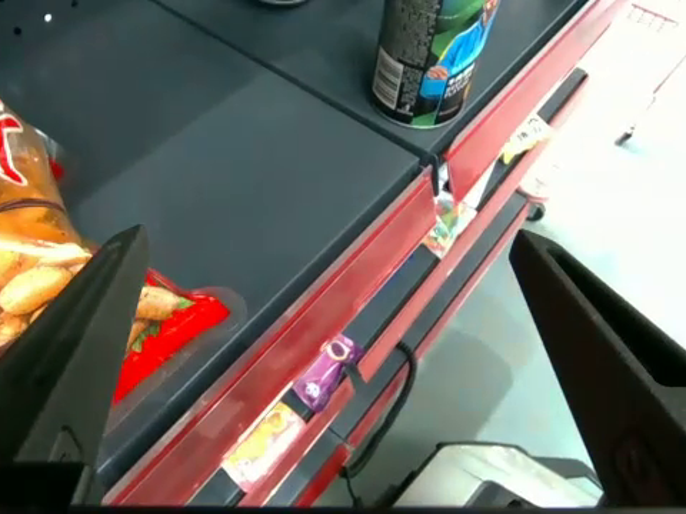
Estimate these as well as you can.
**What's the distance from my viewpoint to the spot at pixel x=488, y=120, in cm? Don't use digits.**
thirty-five centimetres

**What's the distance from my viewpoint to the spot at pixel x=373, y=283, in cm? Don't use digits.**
thirty centimetres

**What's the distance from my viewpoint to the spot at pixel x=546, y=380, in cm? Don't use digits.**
one hundred twenty-four centimetres

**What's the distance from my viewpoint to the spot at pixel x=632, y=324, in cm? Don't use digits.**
ten centimetres

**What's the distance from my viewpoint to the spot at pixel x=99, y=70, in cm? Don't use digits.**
thirty-four centimetres

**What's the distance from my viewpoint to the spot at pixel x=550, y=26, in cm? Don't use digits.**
forty centimetres

